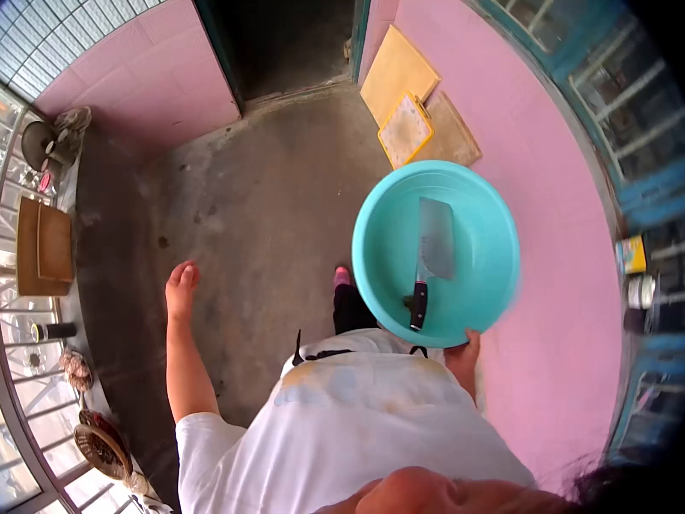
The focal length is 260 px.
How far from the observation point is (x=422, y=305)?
517 millimetres

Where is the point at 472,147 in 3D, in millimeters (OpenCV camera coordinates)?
(555, -452, 932)

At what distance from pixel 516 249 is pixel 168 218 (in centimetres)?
174.1

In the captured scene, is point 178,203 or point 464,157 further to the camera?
point 178,203

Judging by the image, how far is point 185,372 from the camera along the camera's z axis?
0.35 meters

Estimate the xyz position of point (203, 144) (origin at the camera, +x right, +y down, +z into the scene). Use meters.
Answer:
(-0.891, -0.751, 1.431)

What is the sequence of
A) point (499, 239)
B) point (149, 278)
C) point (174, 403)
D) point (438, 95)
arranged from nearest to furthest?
point (174, 403)
point (499, 239)
point (438, 95)
point (149, 278)

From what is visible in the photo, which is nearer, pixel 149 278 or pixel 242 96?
pixel 149 278

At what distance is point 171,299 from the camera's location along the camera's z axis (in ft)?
1.41

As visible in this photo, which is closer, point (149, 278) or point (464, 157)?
point (464, 157)

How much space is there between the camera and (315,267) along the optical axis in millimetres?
1369

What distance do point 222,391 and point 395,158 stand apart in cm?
168.7

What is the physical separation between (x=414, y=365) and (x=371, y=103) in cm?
161.5

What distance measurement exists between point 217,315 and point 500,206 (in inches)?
54.77

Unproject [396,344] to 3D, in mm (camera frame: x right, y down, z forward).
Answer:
(119, 188, 538)

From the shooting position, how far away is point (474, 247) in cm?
61.7

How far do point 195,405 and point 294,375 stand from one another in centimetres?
19.5

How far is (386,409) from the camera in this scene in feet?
0.81

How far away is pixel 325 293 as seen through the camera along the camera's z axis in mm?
1336

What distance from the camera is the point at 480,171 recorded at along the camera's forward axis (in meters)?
1.78

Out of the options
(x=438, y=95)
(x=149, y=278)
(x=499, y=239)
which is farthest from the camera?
(x=149, y=278)

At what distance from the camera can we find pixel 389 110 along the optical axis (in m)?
1.37

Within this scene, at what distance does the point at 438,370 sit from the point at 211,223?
4.837 feet
